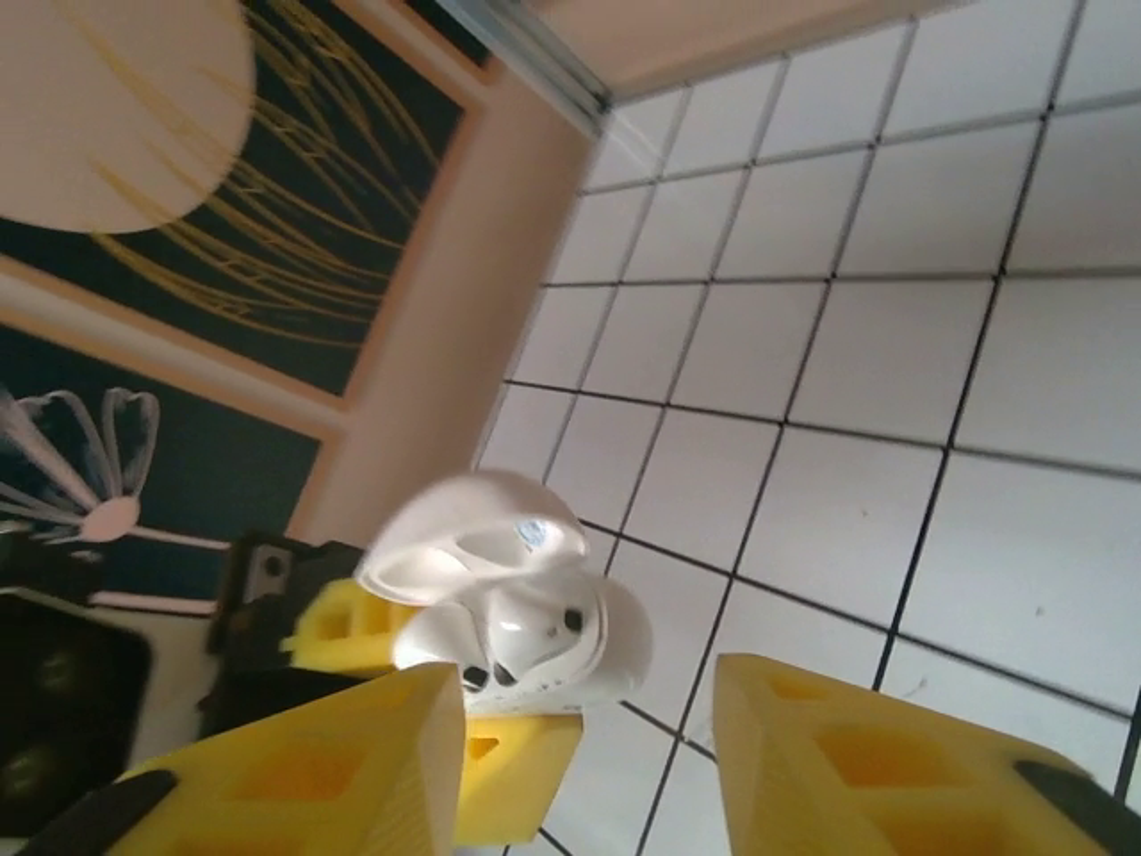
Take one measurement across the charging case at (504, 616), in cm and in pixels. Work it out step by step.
True span ≈ 4.8 cm
Edge pixels: (415, 496), (573, 710)
Span in pixels = √((573 − 415)² + (710 − 496)²) = 266 px
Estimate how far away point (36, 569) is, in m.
0.14
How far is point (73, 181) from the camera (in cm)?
50.5
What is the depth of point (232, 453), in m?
0.60
